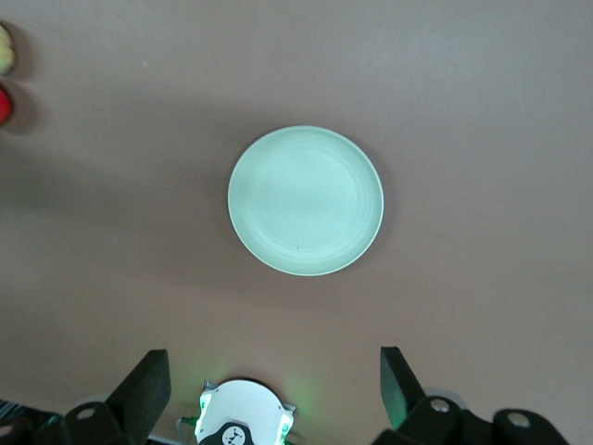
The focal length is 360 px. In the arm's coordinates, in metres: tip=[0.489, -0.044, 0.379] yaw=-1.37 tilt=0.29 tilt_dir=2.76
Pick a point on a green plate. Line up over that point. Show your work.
Green plate: at (306, 199)
Spot straight below the gripper: (331, 173)
Error right in the picture ≈ -0.036 m
Error up in the picture ≈ -0.040 m
Picture right, in the arm's axes = (cos(yaw), sin(yaw)) = (cos(-1.37), sin(-1.37)) = (0.199, -0.980)
Picture up, in the arm's axes = (-sin(yaw), cos(yaw)) = (0.980, 0.199)
Move = error right · picture right + error up · picture up = -0.036 · (0.199, -0.980) + (-0.040) · (0.980, 0.199) = (-0.046, 0.027) m
Goal = tip + move = (0.489, -0.044) + (-0.046, 0.027) = (0.443, -0.017) m
Length of the move = √((-0.046)² + 0.027²) = 0.053 m
Lined up already (within 0.02 m)? 0.053 ≥ 0.02, so no
